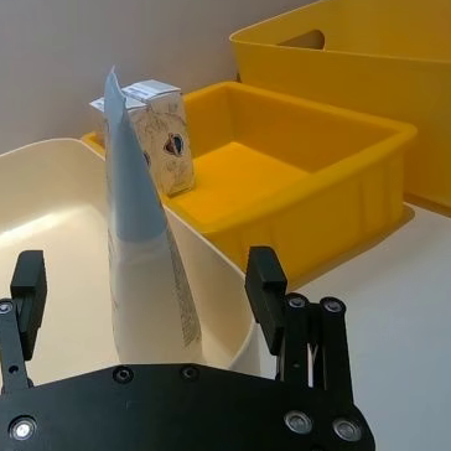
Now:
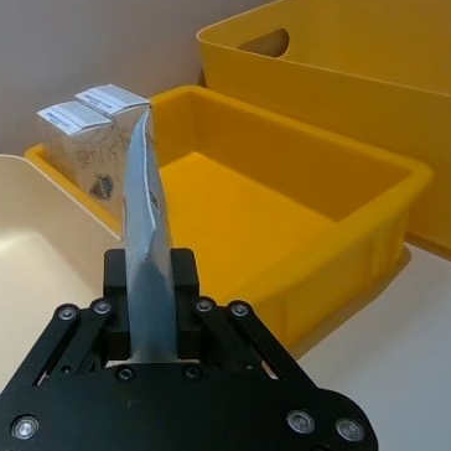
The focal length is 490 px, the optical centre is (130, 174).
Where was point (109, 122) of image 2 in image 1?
[144, 105]
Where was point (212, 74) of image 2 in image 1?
[245, 71]
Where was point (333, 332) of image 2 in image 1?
[330, 273]
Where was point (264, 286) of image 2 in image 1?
[248, 214]
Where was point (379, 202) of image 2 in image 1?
[363, 155]
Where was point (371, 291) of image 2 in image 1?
[370, 242]
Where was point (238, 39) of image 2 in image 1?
[272, 39]
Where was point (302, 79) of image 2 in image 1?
[311, 63]
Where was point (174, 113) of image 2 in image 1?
[212, 106]
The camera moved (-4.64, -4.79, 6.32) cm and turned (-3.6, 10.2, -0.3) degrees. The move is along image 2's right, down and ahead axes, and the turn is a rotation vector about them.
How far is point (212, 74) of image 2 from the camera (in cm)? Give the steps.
In image 1: (245, 71)
Lens distortion: small
Corrected for the turn = (245, 71) rotated by (3.6, -10.2, 0.3) degrees = (157, 42)
Disparity in x = 157 - 212 = -55 px
Pixels from centre = 157 - 130 = 27 px
Depth = (focal length * move right - pixels from centre * move ahead) / disparity = (490 * (-4.64) - 27 * 6.32) / (-55) = (-2273.6 - 170.64) / (-55) = -2444.24 / (-55) = 44.4 cm
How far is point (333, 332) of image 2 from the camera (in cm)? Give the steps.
In image 1: (330, 273)
Lens distortion: small
Corrected for the turn = (330, 273) rotated by (3.6, -10.2, 0.3) degrees = (232, 238)
Disparity in x = 232 - 333 = -101 px
Pixels from centre = 232 - 130 = 102 px
Depth = (focal length * move right - pixels from centre * move ahead) / disparity = (490 * (-4.64) - 102 * 6.32) / (-101) = (-2273.6 - 644.64) / (-101) = -2918.24 / (-101) = 28.9 cm
